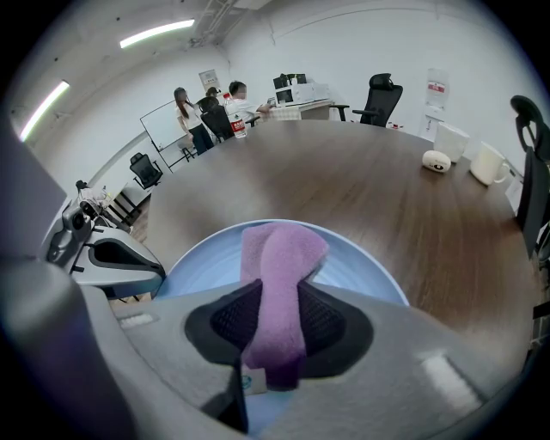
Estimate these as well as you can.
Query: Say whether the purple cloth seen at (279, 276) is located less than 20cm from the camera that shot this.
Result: Yes
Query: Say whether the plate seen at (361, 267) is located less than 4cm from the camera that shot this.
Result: No
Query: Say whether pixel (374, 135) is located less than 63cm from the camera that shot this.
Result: Yes
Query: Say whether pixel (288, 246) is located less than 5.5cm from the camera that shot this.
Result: No
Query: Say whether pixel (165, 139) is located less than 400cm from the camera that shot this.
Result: Yes
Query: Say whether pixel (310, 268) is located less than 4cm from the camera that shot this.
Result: No
